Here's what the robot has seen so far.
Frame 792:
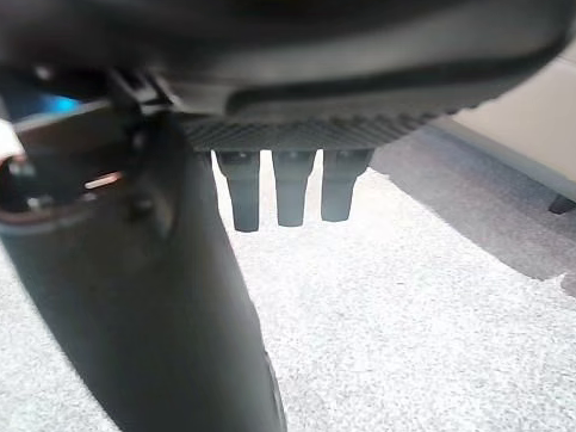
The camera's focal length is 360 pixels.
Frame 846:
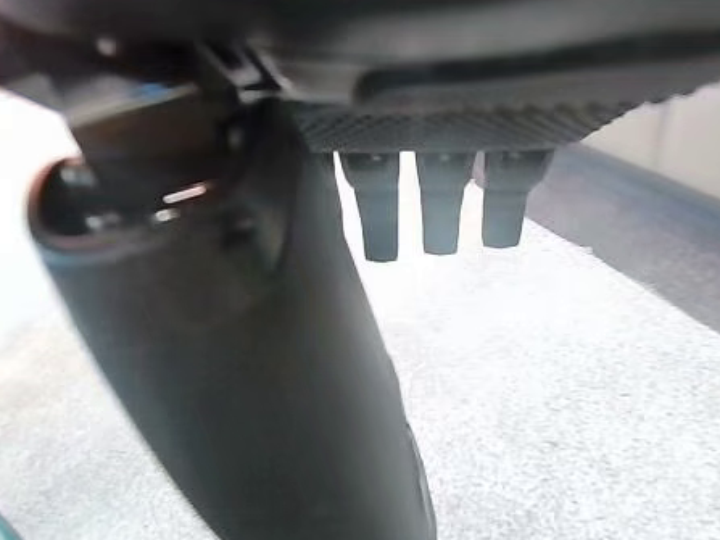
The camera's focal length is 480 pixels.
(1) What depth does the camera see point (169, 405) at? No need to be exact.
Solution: 7 cm
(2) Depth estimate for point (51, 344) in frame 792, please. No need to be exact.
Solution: 49 cm
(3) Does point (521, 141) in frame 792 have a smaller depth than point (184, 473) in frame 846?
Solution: no
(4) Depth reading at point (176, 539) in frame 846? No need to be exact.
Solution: 57 cm
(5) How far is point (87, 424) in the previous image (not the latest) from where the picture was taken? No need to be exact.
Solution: 40 cm
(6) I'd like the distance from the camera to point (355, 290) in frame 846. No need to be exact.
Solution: 7 cm
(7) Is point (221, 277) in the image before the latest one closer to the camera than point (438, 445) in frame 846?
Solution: yes
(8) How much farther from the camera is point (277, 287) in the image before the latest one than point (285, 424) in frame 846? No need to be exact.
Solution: 47 cm
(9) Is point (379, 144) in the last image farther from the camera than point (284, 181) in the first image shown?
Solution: no
